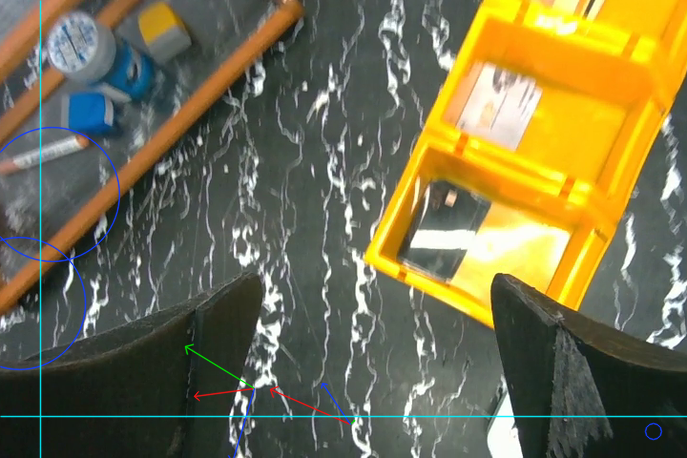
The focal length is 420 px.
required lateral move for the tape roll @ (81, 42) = left
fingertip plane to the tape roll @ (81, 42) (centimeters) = 33
